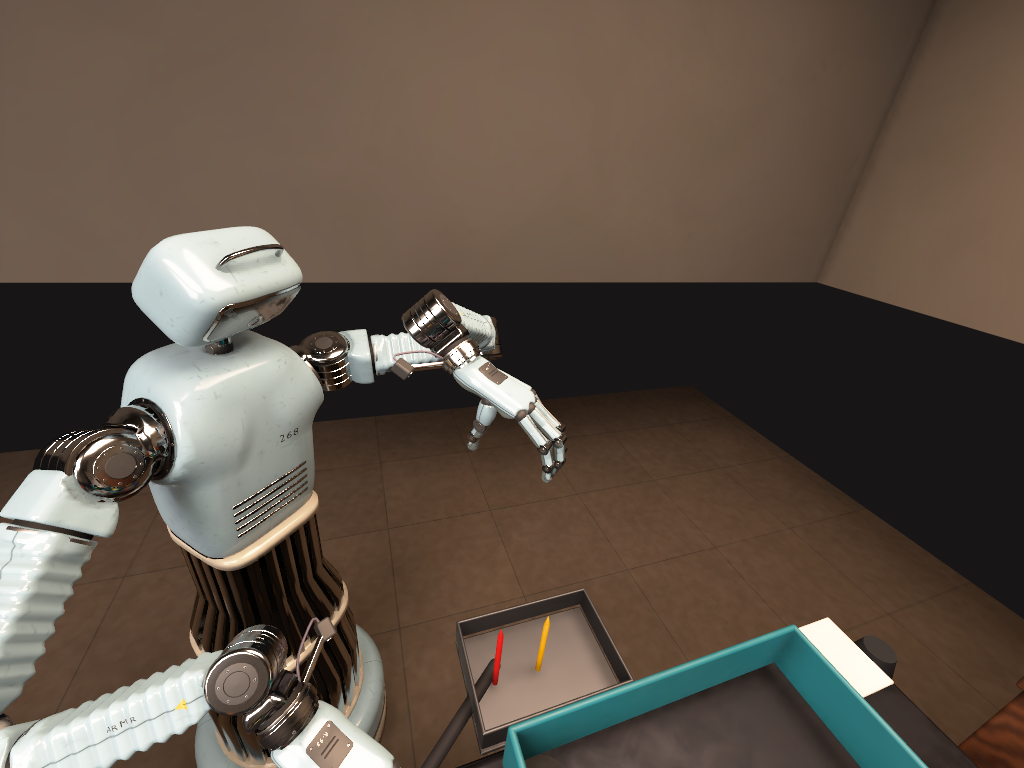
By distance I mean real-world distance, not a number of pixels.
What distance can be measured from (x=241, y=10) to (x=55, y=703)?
197.1 centimetres

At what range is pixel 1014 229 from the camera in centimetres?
121.1

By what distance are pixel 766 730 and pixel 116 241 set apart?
159.1cm

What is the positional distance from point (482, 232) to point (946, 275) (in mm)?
1476

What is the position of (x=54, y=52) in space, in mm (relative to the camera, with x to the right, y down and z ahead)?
(-856, -620, 799)

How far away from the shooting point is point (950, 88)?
4.312ft

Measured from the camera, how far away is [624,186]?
128.3 centimetres

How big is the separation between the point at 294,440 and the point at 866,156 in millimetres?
2039

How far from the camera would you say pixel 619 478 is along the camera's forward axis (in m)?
2.485

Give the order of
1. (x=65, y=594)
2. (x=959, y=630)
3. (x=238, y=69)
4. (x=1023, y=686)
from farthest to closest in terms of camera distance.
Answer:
(x=959, y=630)
(x=238, y=69)
(x=1023, y=686)
(x=65, y=594)

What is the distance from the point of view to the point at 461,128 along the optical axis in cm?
107.3

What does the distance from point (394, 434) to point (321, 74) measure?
202.4 centimetres

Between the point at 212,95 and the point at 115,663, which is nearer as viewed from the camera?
the point at 212,95

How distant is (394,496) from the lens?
2.197 metres

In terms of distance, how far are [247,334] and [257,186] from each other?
471 mm

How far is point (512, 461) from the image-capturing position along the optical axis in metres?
2.537

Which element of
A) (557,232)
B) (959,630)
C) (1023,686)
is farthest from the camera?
(959,630)

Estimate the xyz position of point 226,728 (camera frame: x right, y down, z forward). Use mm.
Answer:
(-638, 770, 954)

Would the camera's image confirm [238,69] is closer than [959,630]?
Yes

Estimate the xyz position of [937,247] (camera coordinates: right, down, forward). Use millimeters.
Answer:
(1369, -439, 1373)

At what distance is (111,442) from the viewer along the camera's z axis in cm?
54.5

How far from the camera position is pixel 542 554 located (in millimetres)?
1956

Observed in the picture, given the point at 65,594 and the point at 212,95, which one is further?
the point at 212,95
